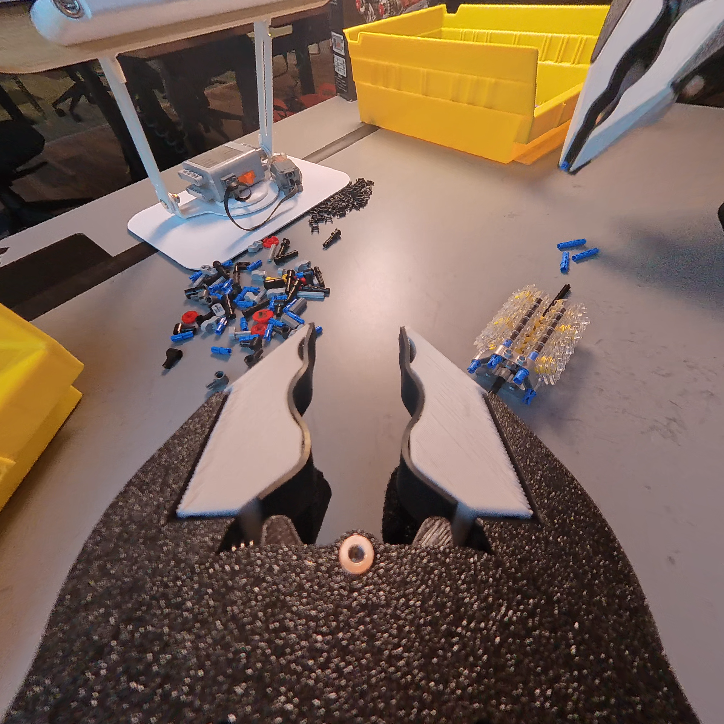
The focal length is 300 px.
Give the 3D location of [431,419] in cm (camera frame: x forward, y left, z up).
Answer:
(8.5, -2.0, -1.6)

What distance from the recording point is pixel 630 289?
23.9 cm

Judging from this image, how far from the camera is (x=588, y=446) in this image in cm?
17.1

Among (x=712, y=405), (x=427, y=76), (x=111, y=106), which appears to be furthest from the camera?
(x=111, y=106)

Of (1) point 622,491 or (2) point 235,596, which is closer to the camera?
(2) point 235,596

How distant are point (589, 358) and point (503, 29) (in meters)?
0.544

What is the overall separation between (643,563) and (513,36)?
64.3 cm

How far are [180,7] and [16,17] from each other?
9.0cm

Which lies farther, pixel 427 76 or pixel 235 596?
pixel 427 76

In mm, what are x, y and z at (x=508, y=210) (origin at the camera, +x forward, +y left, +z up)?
(316, -153, 158)

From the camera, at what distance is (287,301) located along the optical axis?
247mm

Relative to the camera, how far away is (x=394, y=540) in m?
0.150

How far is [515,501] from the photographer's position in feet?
0.213

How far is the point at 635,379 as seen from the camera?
0.633ft

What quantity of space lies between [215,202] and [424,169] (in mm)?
255

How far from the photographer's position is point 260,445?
0.252 feet

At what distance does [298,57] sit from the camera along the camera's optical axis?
1.718 metres

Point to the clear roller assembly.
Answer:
(529, 341)
